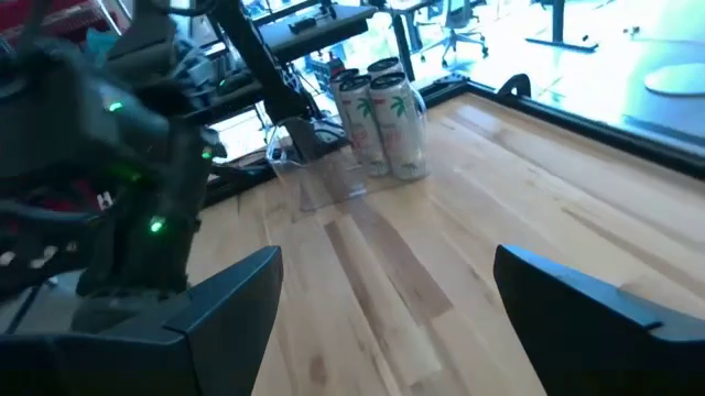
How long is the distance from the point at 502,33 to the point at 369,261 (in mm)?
3669

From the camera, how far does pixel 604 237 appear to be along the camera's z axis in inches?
15.22

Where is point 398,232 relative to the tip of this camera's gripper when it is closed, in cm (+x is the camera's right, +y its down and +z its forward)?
(4.2, 2.9, 38.1)

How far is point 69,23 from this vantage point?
6.735 feet

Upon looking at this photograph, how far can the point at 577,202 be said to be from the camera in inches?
17.18

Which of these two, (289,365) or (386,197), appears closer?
(289,365)

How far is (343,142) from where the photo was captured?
741 mm

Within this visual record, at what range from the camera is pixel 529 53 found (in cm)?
315.1

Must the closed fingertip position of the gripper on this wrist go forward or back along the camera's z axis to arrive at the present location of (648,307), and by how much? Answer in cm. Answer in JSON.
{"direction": "back", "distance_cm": 4.3}

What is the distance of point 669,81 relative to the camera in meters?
2.120

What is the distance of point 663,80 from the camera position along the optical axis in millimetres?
2147

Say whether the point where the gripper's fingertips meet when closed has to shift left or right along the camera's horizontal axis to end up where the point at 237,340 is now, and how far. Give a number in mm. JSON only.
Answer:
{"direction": "left", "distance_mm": 37}

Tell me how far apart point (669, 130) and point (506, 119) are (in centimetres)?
174.7

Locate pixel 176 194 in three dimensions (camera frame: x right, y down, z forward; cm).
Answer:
(-12.8, -0.3, 25.0)

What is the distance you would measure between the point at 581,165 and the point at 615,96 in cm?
220.6

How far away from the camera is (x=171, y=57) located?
27.7 centimetres

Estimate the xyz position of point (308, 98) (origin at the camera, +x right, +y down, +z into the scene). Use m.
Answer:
(-0.098, -0.193, 0.693)

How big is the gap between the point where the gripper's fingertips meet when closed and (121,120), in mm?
178

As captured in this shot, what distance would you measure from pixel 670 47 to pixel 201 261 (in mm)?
3273

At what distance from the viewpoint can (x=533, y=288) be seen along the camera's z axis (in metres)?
0.086

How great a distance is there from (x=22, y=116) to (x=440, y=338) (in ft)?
1.167

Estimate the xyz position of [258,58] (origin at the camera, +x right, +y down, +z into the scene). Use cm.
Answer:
(-15.8, -21.8, 55.6)

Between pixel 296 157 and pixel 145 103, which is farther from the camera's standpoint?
pixel 296 157

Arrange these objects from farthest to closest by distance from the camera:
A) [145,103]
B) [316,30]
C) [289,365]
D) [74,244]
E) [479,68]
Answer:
[479,68], [316,30], [289,365], [145,103], [74,244]

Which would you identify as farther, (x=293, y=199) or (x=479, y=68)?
(x=479, y=68)

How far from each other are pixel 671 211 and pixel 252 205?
612 mm

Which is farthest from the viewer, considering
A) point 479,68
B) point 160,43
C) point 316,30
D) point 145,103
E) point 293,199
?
point 479,68
